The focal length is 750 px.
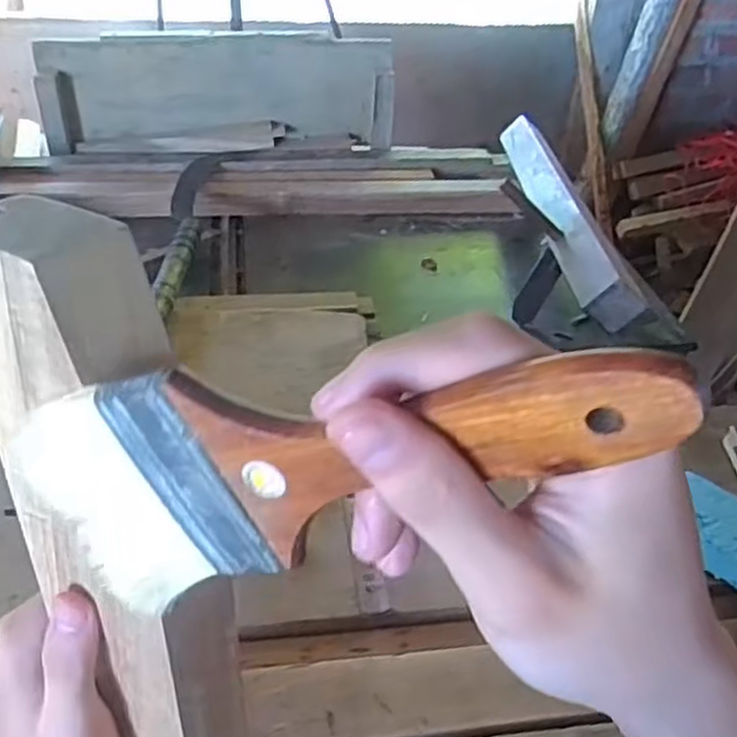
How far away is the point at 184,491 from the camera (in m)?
0.220

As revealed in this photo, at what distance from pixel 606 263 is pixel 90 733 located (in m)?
0.697

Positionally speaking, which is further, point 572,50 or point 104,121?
point 572,50

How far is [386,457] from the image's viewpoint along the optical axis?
6.73 inches

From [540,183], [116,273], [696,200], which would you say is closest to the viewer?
[116,273]

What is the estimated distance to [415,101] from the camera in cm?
247.8

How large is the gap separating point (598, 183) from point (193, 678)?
8.556ft

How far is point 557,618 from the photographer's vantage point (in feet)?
0.594

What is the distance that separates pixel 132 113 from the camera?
126.9 cm

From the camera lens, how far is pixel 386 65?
126.5 cm

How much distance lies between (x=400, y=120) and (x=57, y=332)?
7.980ft

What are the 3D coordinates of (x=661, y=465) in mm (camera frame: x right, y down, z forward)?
(70, 23, 179)

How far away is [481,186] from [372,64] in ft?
0.900

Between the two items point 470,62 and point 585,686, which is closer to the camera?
point 585,686

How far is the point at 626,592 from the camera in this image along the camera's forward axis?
182 millimetres

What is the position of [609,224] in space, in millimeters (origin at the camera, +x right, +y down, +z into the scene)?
(854, -510, 2670)

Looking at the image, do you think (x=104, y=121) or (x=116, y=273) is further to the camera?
(x=104, y=121)

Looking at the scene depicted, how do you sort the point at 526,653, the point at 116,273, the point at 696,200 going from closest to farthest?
the point at 526,653
the point at 116,273
the point at 696,200

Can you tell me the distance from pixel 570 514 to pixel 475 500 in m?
0.027

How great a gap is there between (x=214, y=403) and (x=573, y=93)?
2.819 m

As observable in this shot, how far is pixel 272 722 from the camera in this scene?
0.441m

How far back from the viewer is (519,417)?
0.169 meters

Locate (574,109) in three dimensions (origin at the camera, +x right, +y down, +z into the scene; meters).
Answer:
(0.741, -0.932, 2.715)
